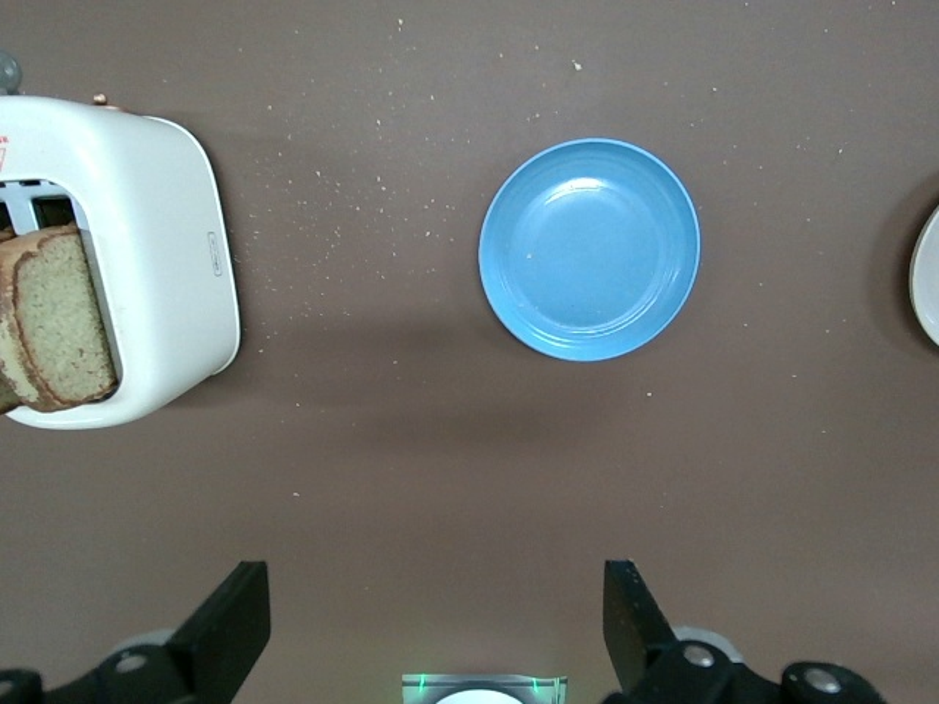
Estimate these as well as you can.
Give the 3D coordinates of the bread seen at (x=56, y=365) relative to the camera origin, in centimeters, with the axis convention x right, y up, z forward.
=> (-25.0, -0.5, 33.7)
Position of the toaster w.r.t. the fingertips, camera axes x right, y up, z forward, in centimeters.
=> (-21.9, 18.2, 20.6)
